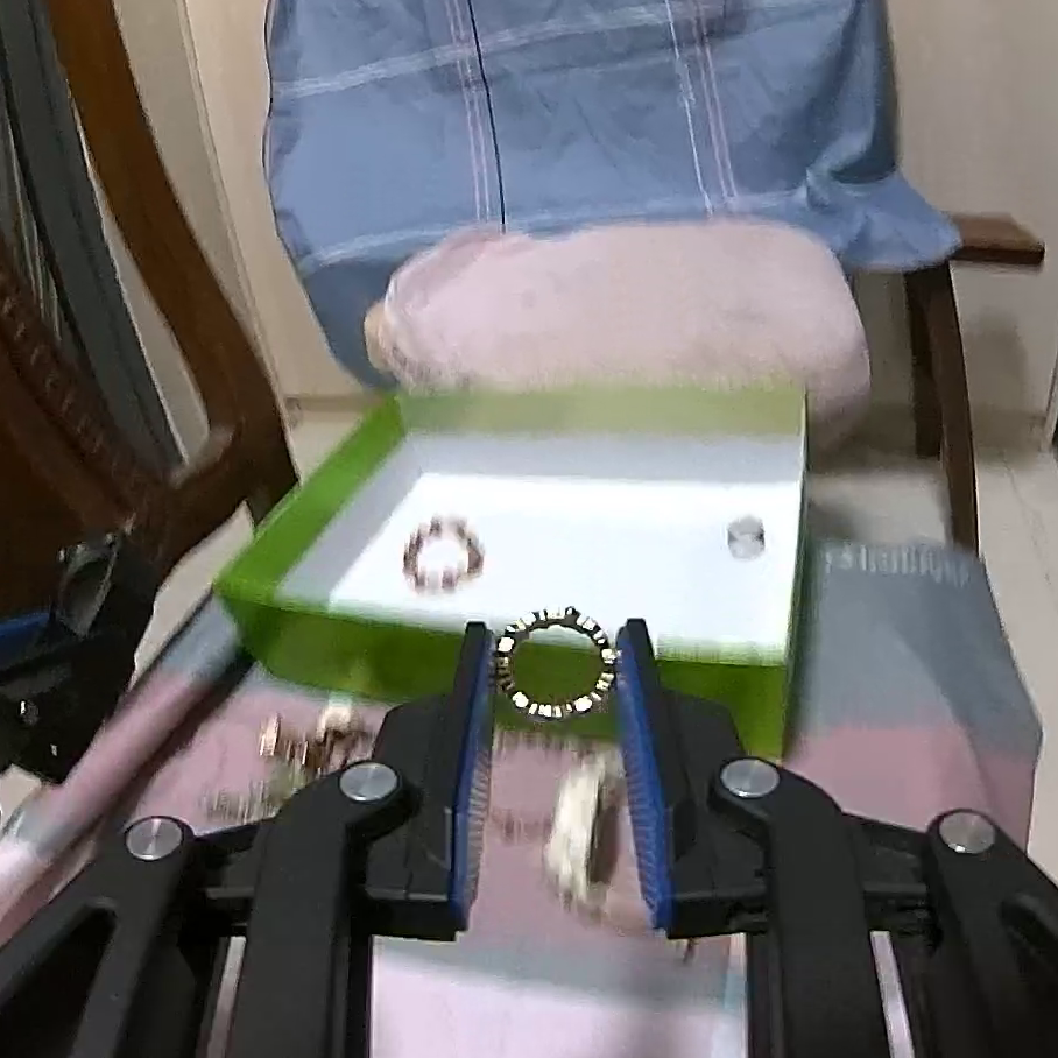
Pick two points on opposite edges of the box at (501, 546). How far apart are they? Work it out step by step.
Actual span ≈ 29.2 cm
Edge pixels: (262, 524), (797, 574)
Span in pixels = sqrt((797 - 262)^2 + (574 - 524)^2) = 537 px
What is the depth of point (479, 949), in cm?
22.4
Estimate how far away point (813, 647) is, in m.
0.318
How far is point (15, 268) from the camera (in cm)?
27.1
